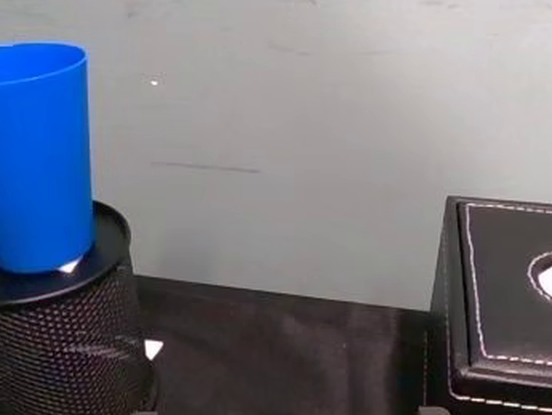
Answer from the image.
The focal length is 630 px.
Give the depth of the spot at 116,104 relative to the camera. Report lengths in inches. Digits only.
26
Find the depth of the blue cup @ 20,154. Report lengths in inches. Digits only.
9
How far does the spot at 66,135 lie from the point of view of this shot? Report lengths in inches. Digits only.
9
Depth reading at the spot at 82,225? Report lengths in inches. Digits only.
10
